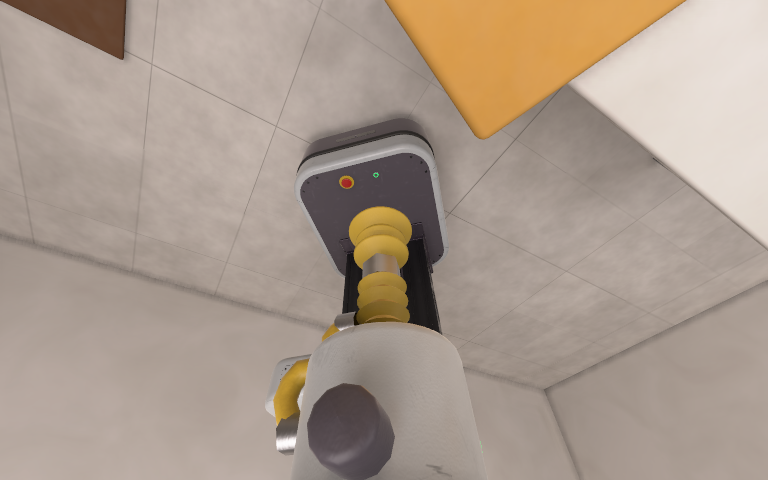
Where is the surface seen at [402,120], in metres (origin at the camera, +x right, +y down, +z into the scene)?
(0.064, -0.411, 1.081)

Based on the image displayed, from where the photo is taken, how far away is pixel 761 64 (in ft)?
1.203

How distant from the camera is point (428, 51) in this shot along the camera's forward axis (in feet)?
1.071

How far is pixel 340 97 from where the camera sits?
3.546 ft

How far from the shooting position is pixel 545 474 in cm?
211.5

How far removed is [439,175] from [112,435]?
63.32 inches

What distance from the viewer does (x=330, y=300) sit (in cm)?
181.8

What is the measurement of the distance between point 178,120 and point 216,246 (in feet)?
2.006

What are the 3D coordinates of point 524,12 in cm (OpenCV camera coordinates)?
(13.7, -22.1, 30.6)

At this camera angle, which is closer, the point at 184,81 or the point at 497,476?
the point at 184,81

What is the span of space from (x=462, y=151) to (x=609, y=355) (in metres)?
2.145

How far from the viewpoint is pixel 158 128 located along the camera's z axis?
44.62 inches

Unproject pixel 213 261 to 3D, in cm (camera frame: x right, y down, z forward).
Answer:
(-85.8, 10.8, 158.3)

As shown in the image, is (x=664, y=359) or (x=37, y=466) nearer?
(x=37, y=466)

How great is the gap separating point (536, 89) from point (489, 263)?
1.383 m

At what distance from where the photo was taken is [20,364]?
1187 mm

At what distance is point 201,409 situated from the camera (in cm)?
138.1

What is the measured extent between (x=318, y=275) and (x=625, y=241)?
1.569 m

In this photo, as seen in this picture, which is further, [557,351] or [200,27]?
[557,351]

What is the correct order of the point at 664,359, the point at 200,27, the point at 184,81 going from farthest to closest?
the point at 664,359 → the point at 184,81 → the point at 200,27

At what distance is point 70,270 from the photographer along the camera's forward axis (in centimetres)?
147.7

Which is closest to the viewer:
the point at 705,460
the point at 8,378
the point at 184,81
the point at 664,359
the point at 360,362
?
the point at 360,362

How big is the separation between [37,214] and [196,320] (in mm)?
794
